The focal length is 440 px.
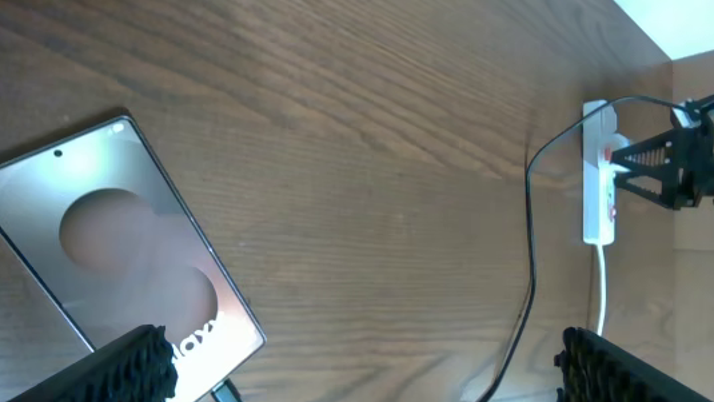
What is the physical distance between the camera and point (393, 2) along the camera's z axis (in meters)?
0.383

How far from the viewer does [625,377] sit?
0.071 meters

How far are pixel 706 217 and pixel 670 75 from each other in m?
0.312

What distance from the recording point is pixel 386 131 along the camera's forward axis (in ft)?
1.225

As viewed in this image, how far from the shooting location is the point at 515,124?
0.505 metres

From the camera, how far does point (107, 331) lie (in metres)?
0.234

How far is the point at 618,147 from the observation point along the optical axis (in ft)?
1.857

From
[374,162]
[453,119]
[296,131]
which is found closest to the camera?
[296,131]

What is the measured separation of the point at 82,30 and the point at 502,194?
405 millimetres

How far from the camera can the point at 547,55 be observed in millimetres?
562

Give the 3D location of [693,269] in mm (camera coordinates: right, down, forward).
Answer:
(686, 139, 844)

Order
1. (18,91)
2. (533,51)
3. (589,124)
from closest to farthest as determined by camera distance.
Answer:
(18,91), (533,51), (589,124)

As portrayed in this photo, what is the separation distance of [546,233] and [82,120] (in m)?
0.500

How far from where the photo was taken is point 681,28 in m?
0.799

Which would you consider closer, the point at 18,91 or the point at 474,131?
the point at 18,91

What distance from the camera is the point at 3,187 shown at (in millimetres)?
208

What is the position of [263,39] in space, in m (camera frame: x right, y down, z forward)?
(-0.064, -0.112, 0.303)

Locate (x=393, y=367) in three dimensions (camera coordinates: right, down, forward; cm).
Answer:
(3.1, 14.3, 37.0)

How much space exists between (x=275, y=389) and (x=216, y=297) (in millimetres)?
84

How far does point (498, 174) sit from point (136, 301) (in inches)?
14.73

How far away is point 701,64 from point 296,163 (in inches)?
38.25

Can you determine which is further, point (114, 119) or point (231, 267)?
point (231, 267)

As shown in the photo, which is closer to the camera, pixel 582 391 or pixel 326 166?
pixel 582 391
